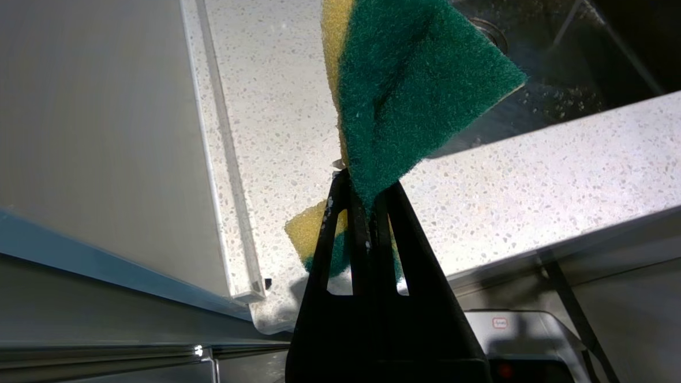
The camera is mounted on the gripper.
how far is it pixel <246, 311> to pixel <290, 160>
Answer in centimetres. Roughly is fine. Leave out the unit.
14
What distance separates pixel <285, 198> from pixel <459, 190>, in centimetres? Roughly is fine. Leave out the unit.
15
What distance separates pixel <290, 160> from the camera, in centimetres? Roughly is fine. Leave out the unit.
35
